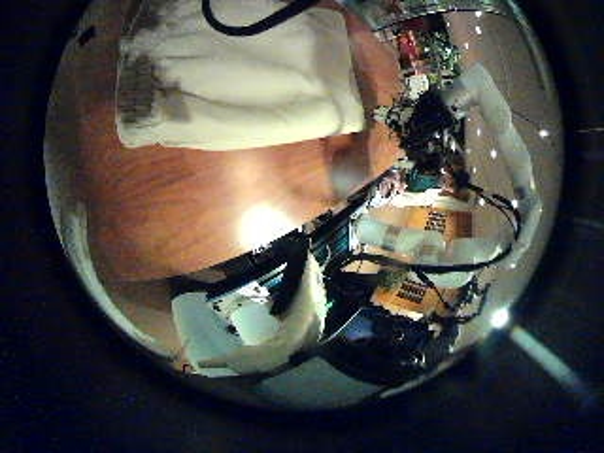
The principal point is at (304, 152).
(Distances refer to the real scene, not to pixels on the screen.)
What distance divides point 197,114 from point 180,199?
0.11 m

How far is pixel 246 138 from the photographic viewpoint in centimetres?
14.3

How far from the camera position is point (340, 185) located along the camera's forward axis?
32.1cm

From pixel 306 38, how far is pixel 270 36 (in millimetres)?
78

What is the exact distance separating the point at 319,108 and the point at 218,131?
6.37 inches

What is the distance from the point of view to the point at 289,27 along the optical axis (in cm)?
19.1

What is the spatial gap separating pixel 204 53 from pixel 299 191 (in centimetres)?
24.1

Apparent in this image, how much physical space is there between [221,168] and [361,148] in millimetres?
341

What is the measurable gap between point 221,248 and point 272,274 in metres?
0.19

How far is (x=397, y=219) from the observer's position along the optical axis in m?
3.21

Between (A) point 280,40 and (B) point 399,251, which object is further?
(B) point 399,251

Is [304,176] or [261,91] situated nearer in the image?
[261,91]

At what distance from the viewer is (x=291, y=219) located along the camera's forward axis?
23.5cm

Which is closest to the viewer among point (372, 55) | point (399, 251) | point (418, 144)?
point (418, 144)

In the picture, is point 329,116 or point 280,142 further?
point 329,116

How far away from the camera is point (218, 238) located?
0.510 ft

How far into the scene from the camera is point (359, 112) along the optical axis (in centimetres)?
33.8

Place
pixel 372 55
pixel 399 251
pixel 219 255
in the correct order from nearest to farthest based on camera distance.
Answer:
1. pixel 219 255
2. pixel 399 251
3. pixel 372 55

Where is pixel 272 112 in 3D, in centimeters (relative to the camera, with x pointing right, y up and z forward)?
(-3.7, 4.8, 16.4)

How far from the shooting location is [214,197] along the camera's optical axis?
157 mm

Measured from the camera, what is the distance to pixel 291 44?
0.665ft

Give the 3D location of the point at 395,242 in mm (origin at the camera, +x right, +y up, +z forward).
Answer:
(284, -279, 347)

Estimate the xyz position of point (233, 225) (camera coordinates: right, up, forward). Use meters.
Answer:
(-0.098, -0.100, 0.171)
